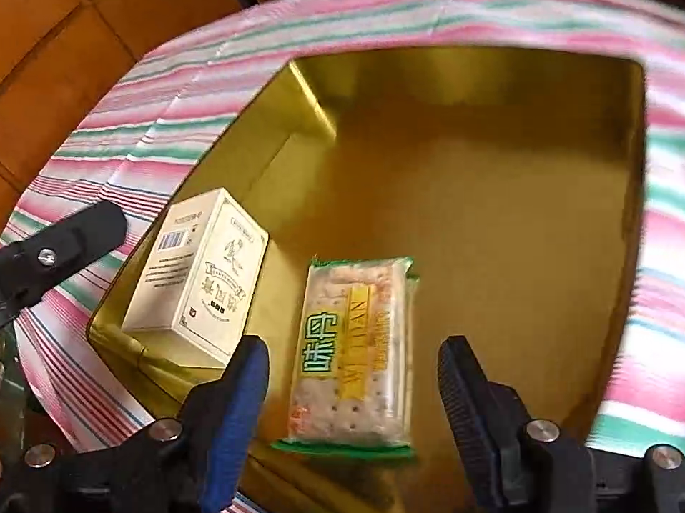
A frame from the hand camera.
Planning a pinch grasp on the snack packet near (351, 366): how wide is it, in mm? Just the number. Answer: 52
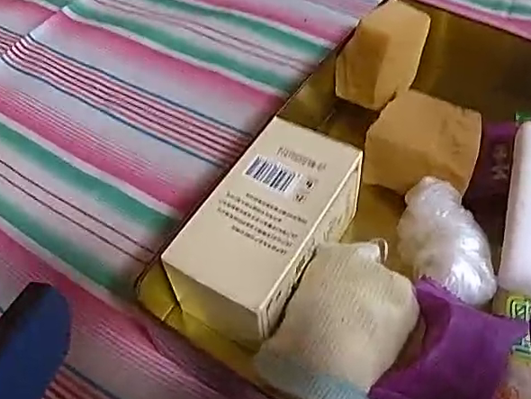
Planning a pinch grasp on the yellow box near (234, 264): how wide is it, in mm? Just the number. Answer: 52
